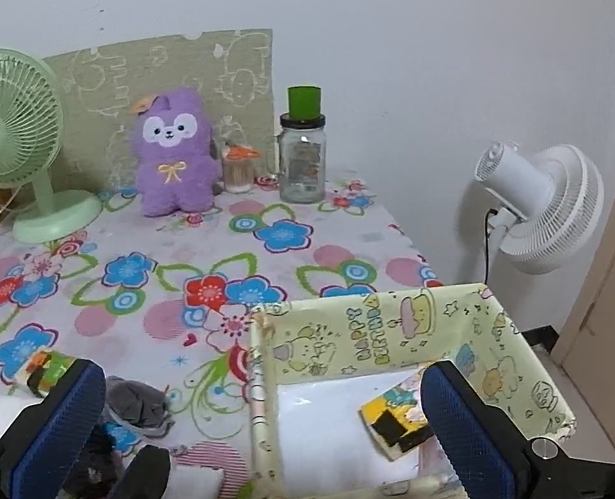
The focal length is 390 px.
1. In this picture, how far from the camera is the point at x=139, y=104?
Its depth is about 23.8 inches.
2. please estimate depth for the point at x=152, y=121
23.1 inches.
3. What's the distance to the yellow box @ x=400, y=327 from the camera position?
Looks like 12.0 inches.
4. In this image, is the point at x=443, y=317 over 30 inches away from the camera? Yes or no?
No.
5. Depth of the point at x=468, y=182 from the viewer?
33.7 inches, roughly.
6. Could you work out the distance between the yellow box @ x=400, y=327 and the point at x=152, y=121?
About 20.1 inches.
